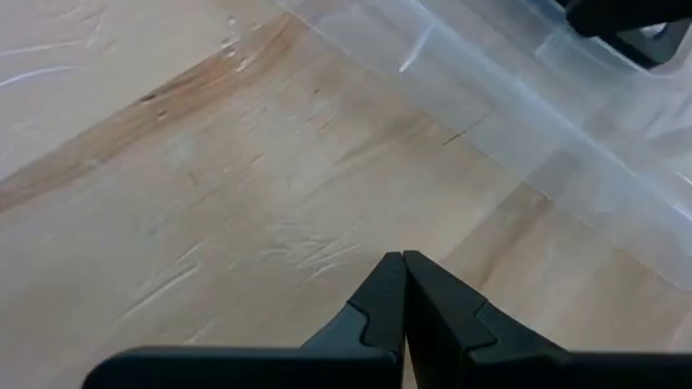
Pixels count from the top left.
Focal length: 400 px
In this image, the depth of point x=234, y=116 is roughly 11.2 cm.
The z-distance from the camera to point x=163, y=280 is 10.4 cm.
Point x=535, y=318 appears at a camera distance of 13.1 cm.
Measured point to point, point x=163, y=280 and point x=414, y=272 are 6.5 cm apart.
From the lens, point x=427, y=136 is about 12.8 cm away.
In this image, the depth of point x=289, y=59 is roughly 11.8 cm.
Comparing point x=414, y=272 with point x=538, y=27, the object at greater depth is point x=538, y=27.
